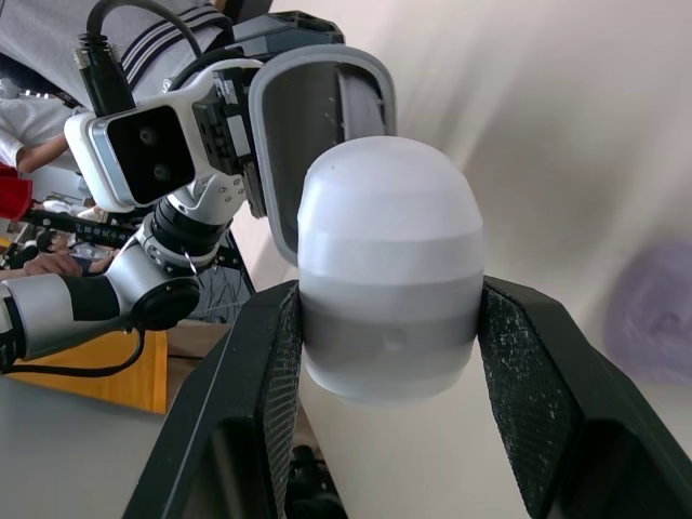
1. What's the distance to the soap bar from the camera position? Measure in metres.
0.083 m
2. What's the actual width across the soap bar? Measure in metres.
0.040 m
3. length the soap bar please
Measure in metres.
0.061 m
